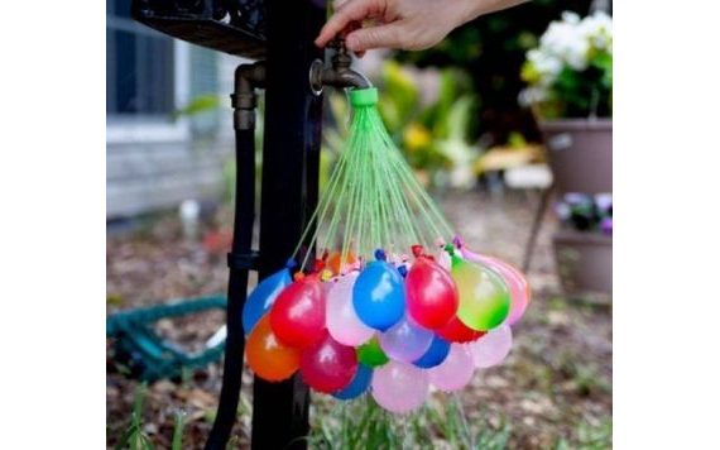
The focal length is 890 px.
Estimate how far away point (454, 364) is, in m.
1.21
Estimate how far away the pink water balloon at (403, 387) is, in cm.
118.8
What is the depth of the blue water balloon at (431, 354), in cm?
114.0
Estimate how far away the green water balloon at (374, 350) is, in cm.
115.2
